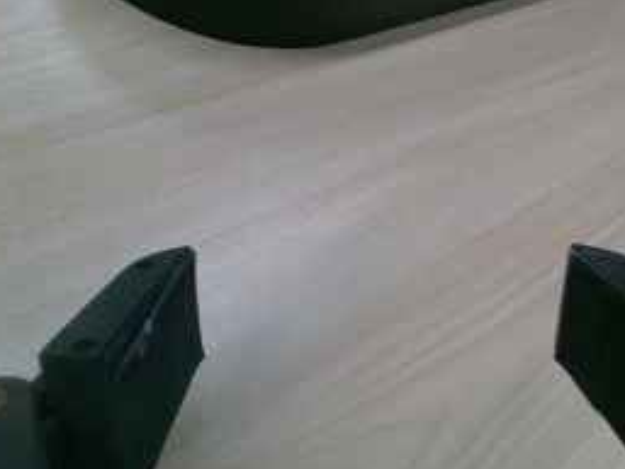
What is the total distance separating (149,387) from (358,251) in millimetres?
95

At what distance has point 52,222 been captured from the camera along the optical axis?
5.49 inches

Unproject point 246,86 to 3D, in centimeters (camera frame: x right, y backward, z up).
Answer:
(-2.2, -18.0, 5.0)

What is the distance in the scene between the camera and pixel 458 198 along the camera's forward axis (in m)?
0.18

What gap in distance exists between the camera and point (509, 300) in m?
0.17

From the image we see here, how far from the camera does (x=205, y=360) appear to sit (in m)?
0.13

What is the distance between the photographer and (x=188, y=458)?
0.12m

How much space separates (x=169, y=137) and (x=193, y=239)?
0.115 ft

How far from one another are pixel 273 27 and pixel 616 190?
0.15 meters

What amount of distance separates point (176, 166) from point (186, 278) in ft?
0.24

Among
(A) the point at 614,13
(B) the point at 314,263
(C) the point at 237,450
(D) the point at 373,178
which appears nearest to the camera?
(C) the point at 237,450

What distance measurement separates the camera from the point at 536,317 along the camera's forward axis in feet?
0.55

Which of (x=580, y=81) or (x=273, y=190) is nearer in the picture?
(x=273, y=190)

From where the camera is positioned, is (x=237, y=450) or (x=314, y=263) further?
(x=314, y=263)

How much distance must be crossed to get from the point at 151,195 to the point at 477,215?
108 mm

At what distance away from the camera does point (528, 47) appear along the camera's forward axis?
0.24 metres

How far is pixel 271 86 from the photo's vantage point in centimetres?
18.3

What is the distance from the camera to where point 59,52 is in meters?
0.17

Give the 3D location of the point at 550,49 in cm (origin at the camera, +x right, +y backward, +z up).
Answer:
(11.2, -24.4, 8.6)

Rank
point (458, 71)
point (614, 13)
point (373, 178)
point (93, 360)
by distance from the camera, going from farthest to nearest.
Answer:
point (614, 13) > point (458, 71) > point (373, 178) > point (93, 360)

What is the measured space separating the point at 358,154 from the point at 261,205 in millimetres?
42

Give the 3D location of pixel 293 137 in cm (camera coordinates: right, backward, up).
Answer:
(-0.6, -17.6, 3.2)

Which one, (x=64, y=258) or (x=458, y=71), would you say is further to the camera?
(x=458, y=71)
